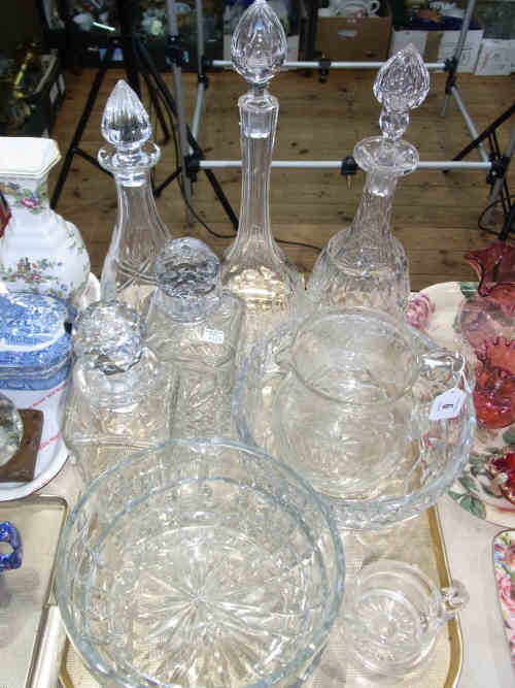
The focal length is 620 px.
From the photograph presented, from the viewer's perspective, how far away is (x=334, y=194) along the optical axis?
189cm

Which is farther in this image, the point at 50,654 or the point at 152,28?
the point at 152,28

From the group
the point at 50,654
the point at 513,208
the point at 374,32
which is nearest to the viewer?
the point at 50,654

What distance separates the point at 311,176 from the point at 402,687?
1635 millimetres

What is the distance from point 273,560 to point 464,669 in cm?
21

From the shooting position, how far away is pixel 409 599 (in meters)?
0.60

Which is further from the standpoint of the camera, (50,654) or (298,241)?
(298,241)

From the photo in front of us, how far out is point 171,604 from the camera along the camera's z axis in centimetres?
54

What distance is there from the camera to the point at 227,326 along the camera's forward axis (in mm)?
668

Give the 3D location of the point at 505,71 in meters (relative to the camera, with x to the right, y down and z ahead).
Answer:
(0.93, -1.02, 2.35)

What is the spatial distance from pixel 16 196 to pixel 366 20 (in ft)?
5.97

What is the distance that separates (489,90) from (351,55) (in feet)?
1.76

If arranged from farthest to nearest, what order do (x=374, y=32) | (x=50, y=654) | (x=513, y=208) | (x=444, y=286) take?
(x=374, y=32)
(x=513, y=208)
(x=444, y=286)
(x=50, y=654)

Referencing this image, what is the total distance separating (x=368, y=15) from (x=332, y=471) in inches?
79.0

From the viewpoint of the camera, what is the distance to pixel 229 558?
0.58 m

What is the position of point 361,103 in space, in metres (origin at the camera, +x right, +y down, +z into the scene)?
(0.37, -0.87, 2.25)

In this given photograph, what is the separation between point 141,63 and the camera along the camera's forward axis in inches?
55.5

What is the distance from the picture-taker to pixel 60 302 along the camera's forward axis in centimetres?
75

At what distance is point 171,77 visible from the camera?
234cm

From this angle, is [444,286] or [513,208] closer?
[444,286]

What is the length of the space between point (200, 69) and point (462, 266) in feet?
3.08

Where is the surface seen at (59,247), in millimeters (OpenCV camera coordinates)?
(-237, -116, 746)

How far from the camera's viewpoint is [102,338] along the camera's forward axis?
0.55 m
